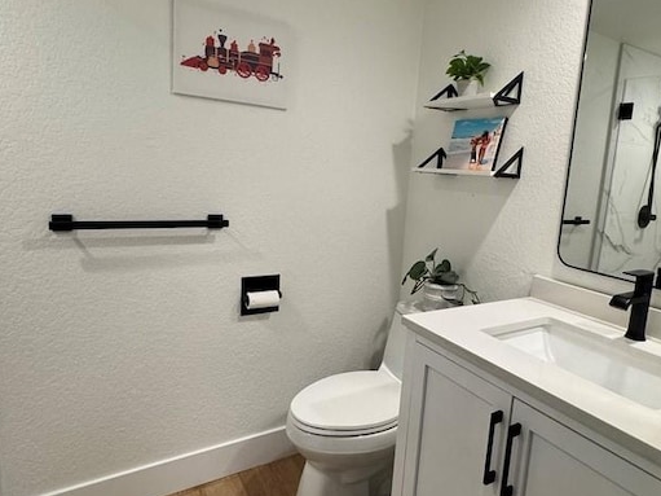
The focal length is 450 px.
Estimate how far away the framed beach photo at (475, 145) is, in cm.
179.1
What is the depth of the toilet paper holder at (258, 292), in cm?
183.5
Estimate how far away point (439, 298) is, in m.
1.83
